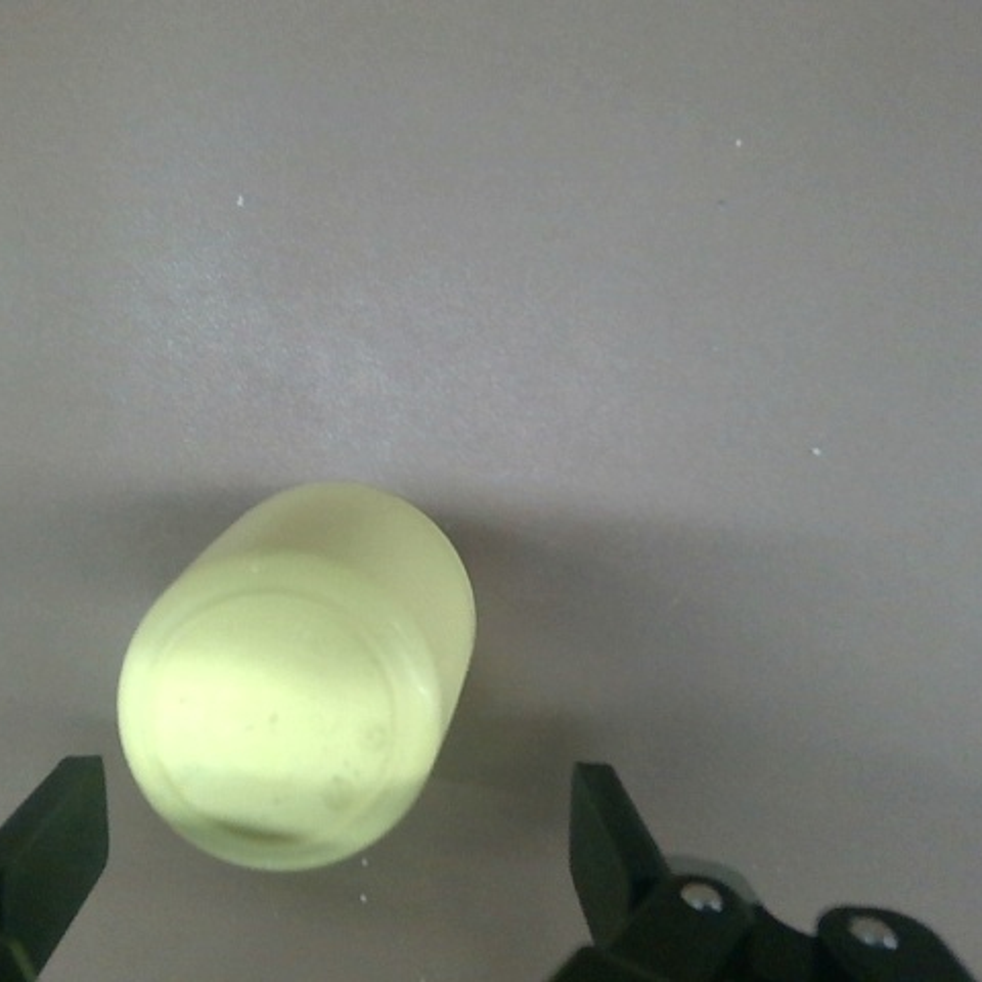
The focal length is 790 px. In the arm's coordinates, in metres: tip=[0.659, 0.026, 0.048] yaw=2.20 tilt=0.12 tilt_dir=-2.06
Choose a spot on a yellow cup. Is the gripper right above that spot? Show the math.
Yellow cup: pixel (295, 676)
Where the gripper would land: (345, 782)
Error right in the image ~ -0.004 m
Error up in the image ~ 0.030 m
Image right, in the arm's axes = (cos(yaw), sin(yaw)) = (cos(2.20), sin(2.20)) = (-0.589, 0.808)
Image up, in the arm's axes = (-sin(yaw), cos(yaw)) = (-0.808, -0.589)
Move = error right * image right + error up * image up = -0.004 * (-0.589, 0.808) + 0.030 * (-0.808, -0.589) = (-0.022, -0.021) m
Target = tip + move = (0.659, 0.026) + (-0.022, -0.021) = (0.637, 0.005) m
Length of the move = sqrt((-0.022)**2 + (-0.021)**2) = 0.030 m
Lined up (within 0.02 m)? 0.030 >= 0.02, so no
